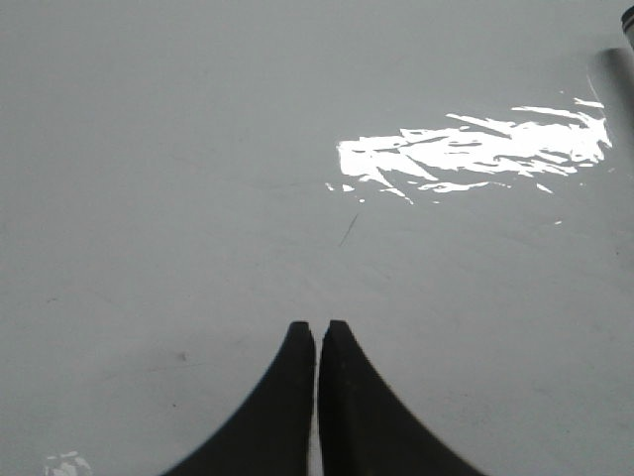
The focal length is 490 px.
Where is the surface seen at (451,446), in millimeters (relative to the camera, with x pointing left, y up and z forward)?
(-48, -81, 176)

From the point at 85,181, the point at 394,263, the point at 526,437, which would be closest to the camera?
the point at 526,437

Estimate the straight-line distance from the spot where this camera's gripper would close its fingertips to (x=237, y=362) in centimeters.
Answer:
8.4

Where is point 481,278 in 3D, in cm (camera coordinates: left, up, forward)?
(-6.7, -2.4, 19.9)

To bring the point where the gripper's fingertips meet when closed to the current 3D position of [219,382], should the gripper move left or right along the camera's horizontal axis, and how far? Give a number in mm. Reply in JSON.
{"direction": "left", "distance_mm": 37}

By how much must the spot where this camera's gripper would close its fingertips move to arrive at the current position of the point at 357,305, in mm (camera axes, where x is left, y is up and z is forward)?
(-16, -2, 81)

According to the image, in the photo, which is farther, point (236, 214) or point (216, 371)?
point (236, 214)

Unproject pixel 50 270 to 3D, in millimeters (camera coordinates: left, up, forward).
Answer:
(114, -22, 210)

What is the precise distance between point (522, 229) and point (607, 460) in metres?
0.089

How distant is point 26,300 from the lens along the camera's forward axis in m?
0.205

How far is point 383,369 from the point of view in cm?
18.7

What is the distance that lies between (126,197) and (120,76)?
66mm

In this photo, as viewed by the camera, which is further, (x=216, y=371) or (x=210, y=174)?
(x=210, y=174)

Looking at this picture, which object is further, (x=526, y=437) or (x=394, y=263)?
(x=394, y=263)

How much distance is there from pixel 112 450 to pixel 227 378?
0.154 ft

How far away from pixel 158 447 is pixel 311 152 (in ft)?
0.440

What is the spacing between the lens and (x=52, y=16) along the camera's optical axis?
0.259 m

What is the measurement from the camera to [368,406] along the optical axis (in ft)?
0.258

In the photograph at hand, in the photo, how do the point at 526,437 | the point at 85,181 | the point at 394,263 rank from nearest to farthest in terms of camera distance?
the point at 526,437, the point at 394,263, the point at 85,181

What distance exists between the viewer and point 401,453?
0.066 meters

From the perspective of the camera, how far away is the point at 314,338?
0.335 ft

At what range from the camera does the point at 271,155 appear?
0.737 feet

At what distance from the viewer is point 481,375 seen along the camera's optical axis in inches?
7.25

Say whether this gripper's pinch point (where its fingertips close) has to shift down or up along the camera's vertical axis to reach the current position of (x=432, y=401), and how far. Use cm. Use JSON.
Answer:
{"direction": "down", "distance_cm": 3.5}

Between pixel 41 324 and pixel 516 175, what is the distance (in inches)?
8.27

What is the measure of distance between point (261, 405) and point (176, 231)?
0.483 feet

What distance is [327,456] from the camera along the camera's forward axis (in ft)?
0.312
